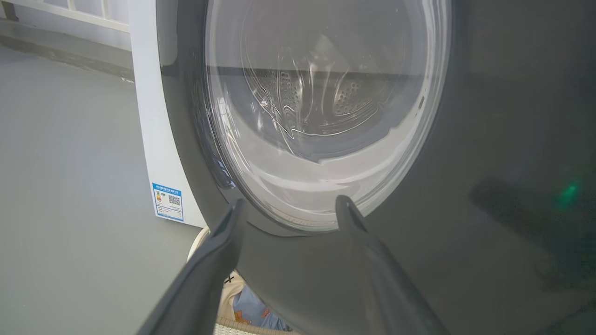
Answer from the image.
At what distance from the camera does the blue label at column 167, row 201 appear?
It's roughly 52.6 cm from the lens.
Please determine how far apart the blue label at column 167, row 201 and the surface at column 46, row 271 are.
Just about 25.2 cm.
Of the surface at column 54, row 83 and the surface at column 40, row 224, which one is farther from the camera?
The surface at column 54, row 83 is farther.
